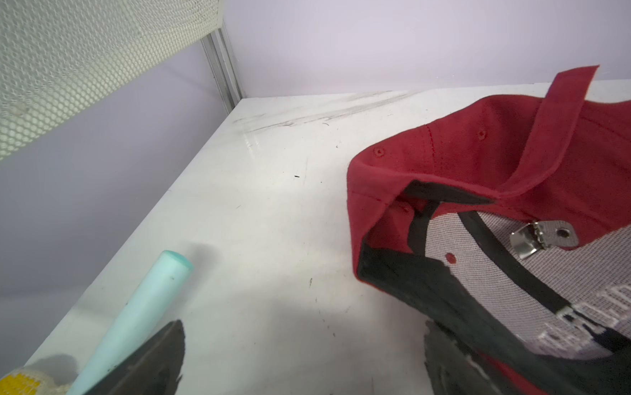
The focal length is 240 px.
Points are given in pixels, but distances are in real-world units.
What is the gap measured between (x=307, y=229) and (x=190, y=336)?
11.7 centimetres

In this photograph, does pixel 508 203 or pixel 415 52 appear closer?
pixel 508 203

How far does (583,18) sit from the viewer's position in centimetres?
30.4

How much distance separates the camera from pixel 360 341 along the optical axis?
0.505 feet

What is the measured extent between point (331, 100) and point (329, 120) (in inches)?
2.37

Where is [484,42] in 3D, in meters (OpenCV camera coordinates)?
(0.229, -0.198, 0.337)

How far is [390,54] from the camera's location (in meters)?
0.370

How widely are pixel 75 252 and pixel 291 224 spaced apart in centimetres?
21.3

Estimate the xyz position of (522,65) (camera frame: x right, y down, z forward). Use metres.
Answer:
(0.287, -0.171, 0.346)

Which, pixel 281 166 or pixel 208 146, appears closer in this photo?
pixel 281 166

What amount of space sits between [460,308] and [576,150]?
0.138 m

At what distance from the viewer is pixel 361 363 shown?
14.6 cm

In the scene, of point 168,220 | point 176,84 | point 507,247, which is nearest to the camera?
point 507,247

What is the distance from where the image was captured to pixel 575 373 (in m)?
0.122

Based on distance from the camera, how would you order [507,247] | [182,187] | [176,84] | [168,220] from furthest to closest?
[176,84], [182,187], [168,220], [507,247]

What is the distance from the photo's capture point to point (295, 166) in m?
0.283

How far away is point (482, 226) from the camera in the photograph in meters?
0.188

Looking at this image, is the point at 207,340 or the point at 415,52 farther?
the point at 415,52

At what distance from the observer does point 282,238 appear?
0.707ft

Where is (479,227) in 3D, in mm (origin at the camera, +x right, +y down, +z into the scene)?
(124, 21, 188)

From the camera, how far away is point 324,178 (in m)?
0.262

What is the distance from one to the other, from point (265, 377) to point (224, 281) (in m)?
0.077

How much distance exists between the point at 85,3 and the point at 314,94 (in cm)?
30.8
